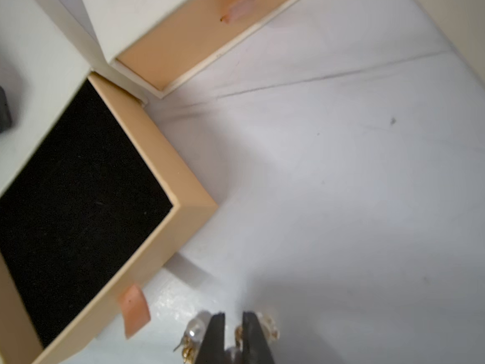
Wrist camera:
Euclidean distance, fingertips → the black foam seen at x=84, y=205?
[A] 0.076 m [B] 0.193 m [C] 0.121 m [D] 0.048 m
[A] 0.076 m

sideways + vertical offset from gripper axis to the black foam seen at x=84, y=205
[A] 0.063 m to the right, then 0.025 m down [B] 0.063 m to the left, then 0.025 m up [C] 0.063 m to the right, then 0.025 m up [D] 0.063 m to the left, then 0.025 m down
[B] 0.063 m to the left, then 0.025 m up

